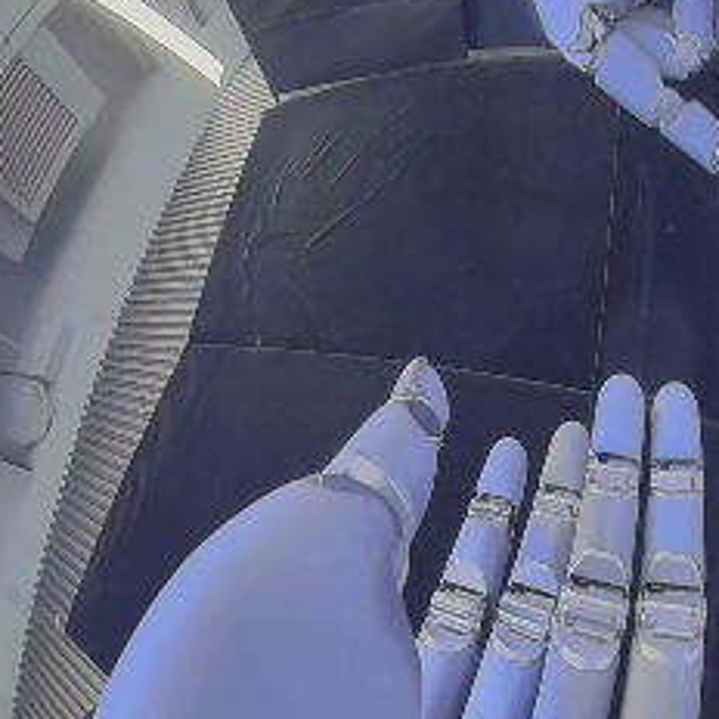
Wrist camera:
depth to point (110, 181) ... 171.5 cm.
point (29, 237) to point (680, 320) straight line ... 224.4 cm.
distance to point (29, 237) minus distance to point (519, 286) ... 75.6 cm.
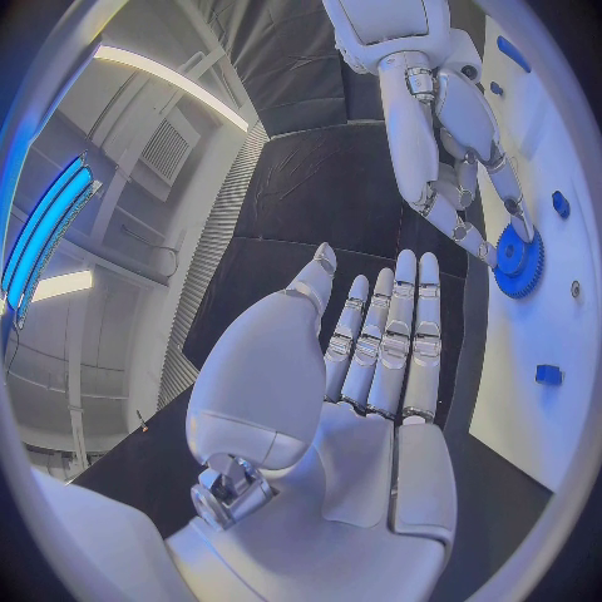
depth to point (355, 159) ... 85.4 cm.
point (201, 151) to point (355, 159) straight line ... 176.2 cm.
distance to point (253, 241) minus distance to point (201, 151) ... -46.5 cm.
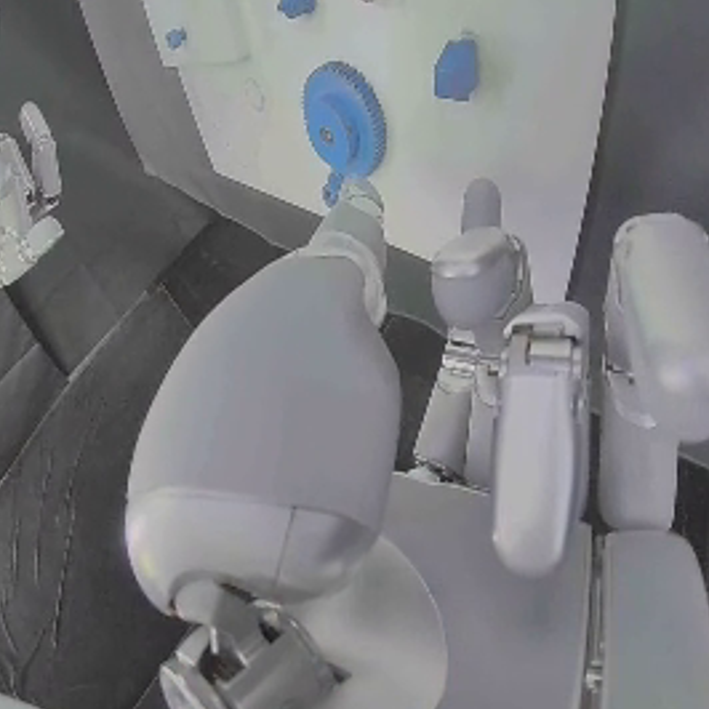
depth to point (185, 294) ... 119.3 cm.
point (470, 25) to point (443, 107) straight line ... 4.0 cm.
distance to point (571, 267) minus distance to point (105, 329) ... -112.9 cm.
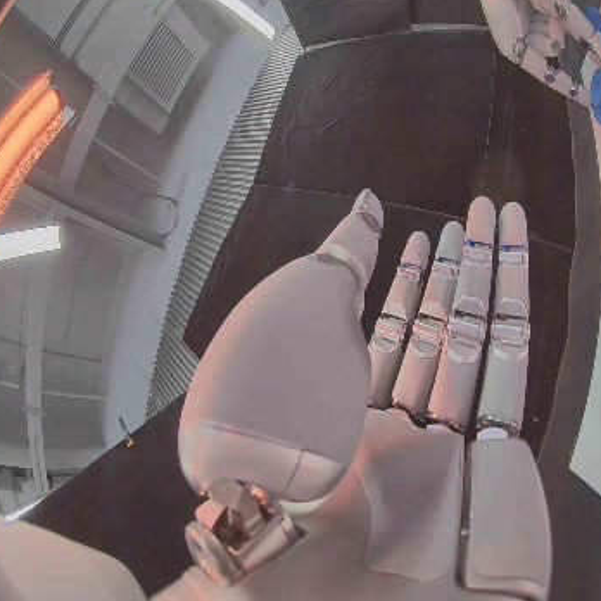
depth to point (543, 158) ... 42.2 cm.
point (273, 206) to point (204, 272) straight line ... 50.3 cm.
